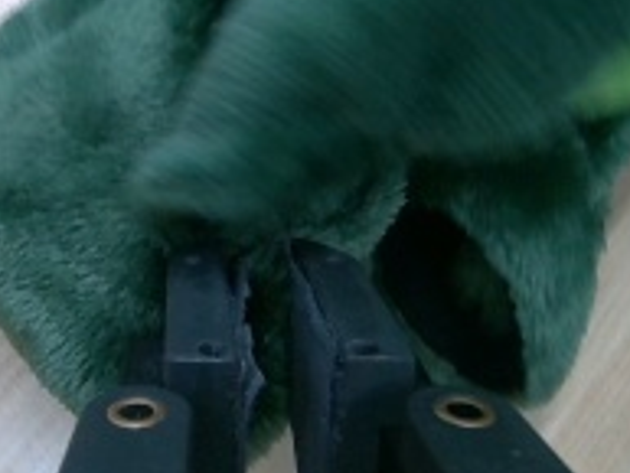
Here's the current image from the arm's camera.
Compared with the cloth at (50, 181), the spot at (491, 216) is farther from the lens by 1.4 inches.
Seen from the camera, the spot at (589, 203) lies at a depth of 5.4 inches.
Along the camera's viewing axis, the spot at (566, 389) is 6.5 inches out.
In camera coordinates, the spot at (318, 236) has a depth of 4.4 inches.
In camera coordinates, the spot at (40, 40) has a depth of 4.3 inches.
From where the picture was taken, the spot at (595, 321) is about 6.9 inches away.
